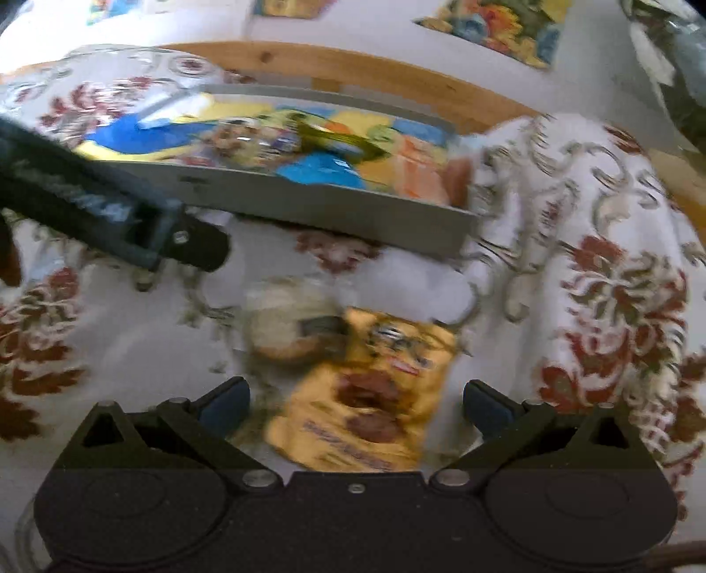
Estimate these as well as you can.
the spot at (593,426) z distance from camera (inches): 2.5
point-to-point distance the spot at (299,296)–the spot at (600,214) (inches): 8.0
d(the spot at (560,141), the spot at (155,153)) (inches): 16.7
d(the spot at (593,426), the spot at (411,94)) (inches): 18.8
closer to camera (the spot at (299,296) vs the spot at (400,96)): spot at (299,296)
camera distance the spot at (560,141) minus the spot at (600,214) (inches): 4.0
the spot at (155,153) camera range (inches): 10.3
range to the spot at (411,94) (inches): 15.9
